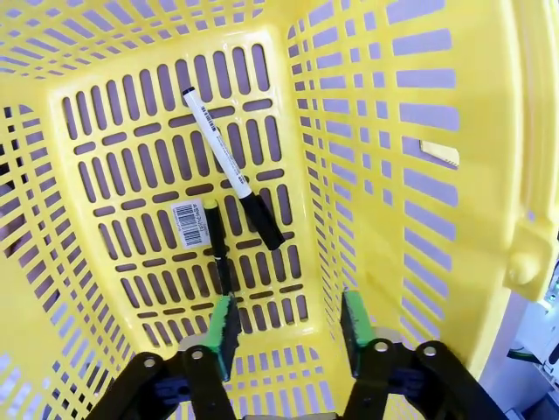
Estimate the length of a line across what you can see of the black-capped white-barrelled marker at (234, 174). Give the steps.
True size ≈ 13.7 cm
Edge pixels: (184, 91), (278, 246)
Apparent size = √((278 − 184)² + (246 − 91)²) = 181 px
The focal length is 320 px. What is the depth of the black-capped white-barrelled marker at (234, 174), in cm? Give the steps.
Depth = focal length × true size ÷ apparent size = 320 × 13.7 ÷ 181 = 24.2 cm
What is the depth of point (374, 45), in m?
0.104
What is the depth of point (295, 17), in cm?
16.6
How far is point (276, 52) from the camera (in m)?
0.206
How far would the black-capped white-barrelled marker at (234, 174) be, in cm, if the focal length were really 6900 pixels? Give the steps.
Depth = focal length × true size ÷ apparent size = 6900 × 13.7 ÷ 181 = 522.3 cm
